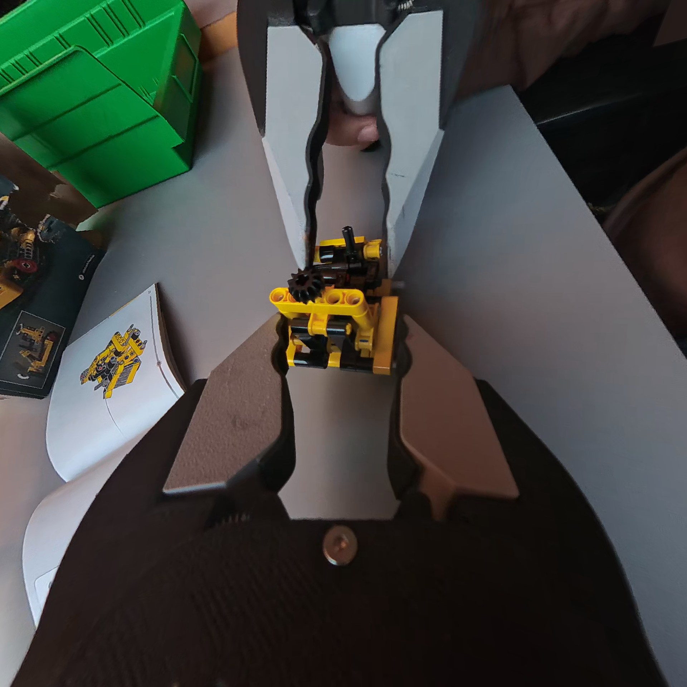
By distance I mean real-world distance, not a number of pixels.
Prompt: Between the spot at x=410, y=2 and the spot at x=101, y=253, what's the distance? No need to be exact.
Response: 12 in.

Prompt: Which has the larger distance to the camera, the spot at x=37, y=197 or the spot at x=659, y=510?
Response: The spot at x=37, y=197.

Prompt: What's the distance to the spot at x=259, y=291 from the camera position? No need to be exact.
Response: 8 in.

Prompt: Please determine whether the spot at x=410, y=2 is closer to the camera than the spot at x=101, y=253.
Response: Yes.

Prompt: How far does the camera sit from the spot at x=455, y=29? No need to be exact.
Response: 4 in.

